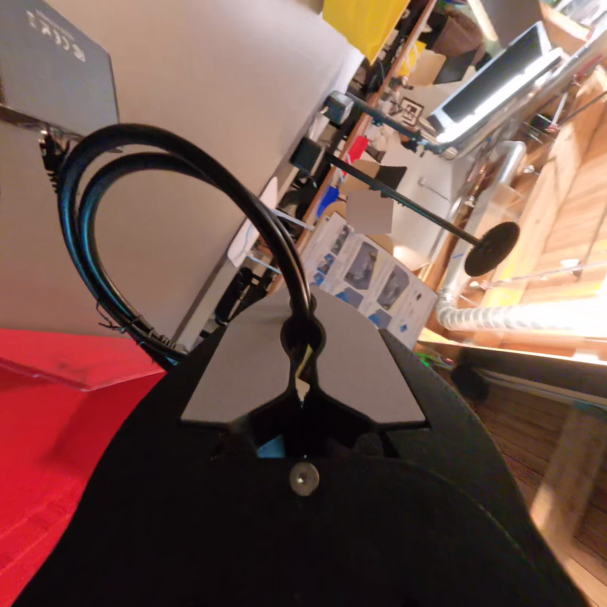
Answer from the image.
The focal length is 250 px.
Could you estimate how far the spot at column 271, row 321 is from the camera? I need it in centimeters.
9.8 centimeters

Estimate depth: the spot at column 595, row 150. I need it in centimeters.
336.0 centimeters

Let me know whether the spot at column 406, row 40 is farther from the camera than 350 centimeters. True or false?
false

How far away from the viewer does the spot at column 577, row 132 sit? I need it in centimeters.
348.9 centimeters

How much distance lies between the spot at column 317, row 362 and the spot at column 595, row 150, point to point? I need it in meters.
5.456 meters

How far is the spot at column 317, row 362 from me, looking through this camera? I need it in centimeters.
8.1 centimeters

